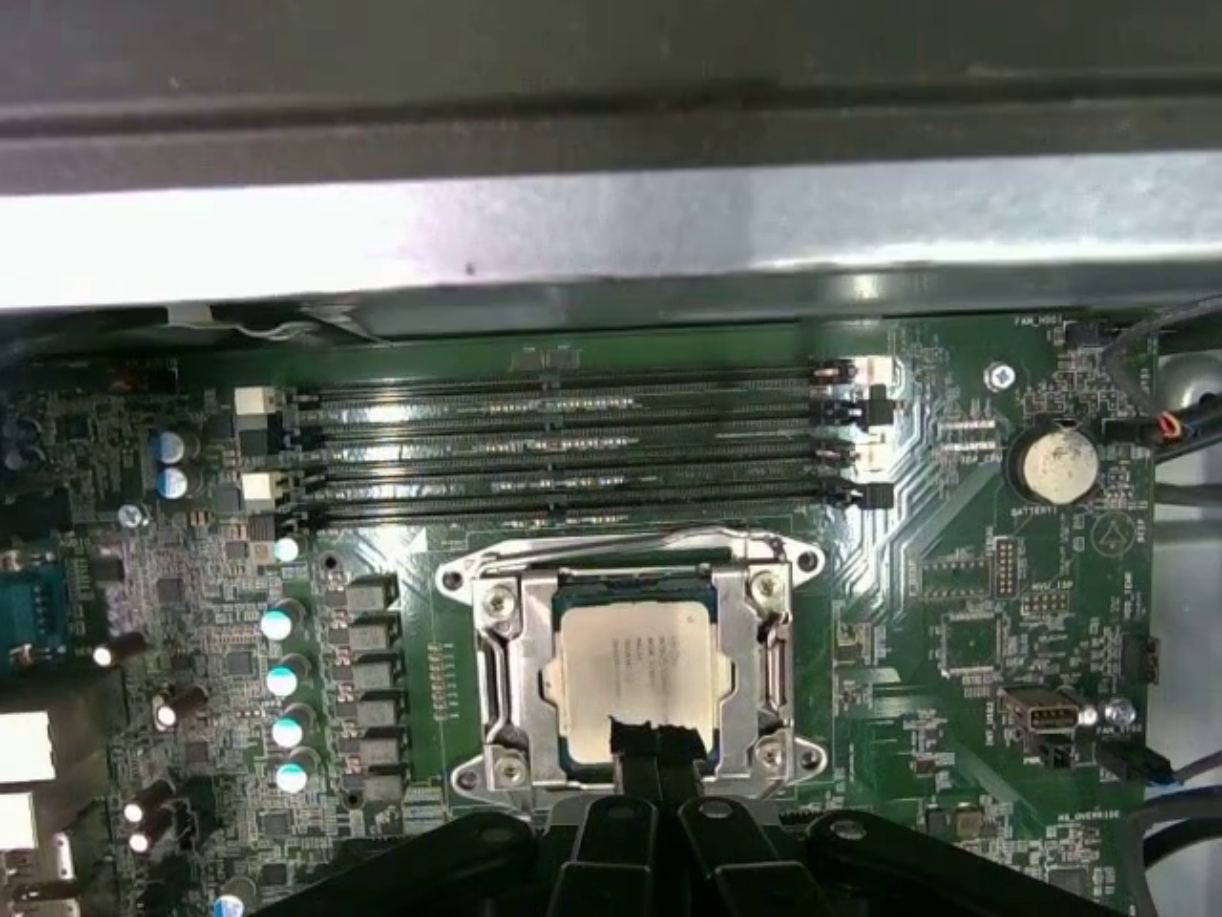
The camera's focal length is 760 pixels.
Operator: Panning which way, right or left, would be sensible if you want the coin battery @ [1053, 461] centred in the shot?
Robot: Right
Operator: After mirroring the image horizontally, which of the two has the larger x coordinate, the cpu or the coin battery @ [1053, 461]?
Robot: The cpu
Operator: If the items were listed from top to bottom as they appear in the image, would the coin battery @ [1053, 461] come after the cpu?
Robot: No
